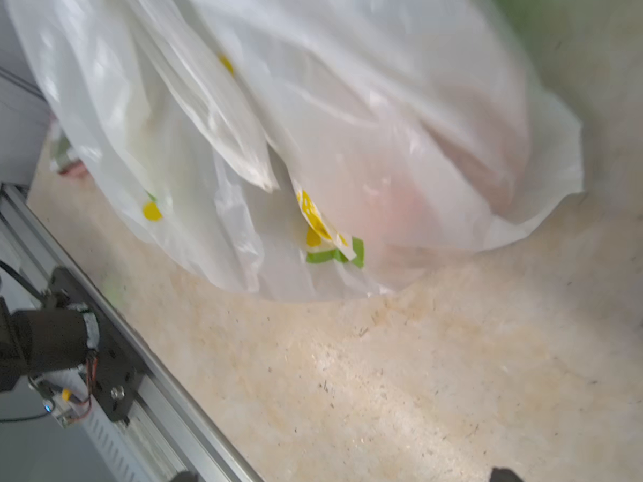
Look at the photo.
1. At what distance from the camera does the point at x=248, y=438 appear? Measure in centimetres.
approx. 29.7 centimetres
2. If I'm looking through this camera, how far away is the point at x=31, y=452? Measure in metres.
approx. 0.483 metres
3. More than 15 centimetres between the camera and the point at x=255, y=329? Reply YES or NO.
YES
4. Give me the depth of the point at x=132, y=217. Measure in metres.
approx. 0.176 metres
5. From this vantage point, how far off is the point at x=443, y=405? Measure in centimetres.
approx. 21.2 centimetres
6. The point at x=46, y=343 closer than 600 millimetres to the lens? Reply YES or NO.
YES
